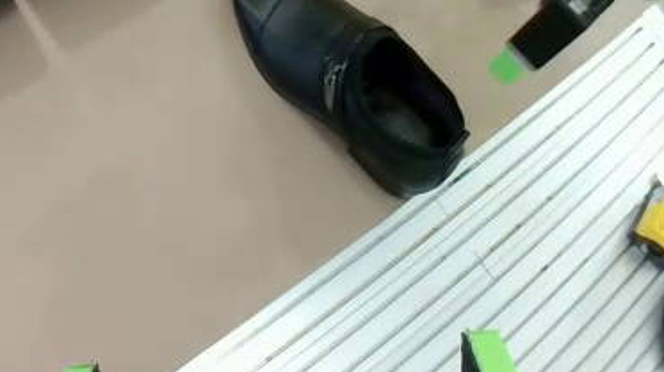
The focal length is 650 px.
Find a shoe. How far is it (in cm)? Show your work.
Position in the image: (326, 56)
Edge pixels: (304, 109), (381, 23)
Span in pixels = √((381 - 304)² + (109 - 23)²) = 115 px
Real span ≈ 9.8 cm
Depth = focal length × real span / span in pixels = 650 × 9.8 / 115 = 55.4 cm
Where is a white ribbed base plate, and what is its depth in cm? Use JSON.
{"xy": [346, 367], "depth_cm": 65.7}
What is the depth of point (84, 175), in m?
0.524
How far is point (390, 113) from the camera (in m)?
0.551
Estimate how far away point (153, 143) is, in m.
0.541
